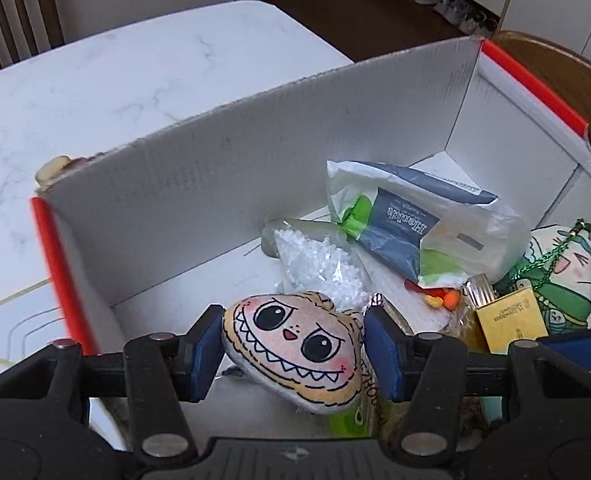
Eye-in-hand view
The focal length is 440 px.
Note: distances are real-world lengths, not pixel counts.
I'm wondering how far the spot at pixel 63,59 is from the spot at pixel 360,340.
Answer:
roughly 17.0 inches
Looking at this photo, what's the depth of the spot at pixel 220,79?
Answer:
roughly 15.0 inches
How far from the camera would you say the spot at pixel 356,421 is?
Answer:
roughly 7.8 inches
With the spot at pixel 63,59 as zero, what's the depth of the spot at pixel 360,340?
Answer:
roughly -9.9 inches
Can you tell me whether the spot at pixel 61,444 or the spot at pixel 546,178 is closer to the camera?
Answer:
the spot at pixel 61,444
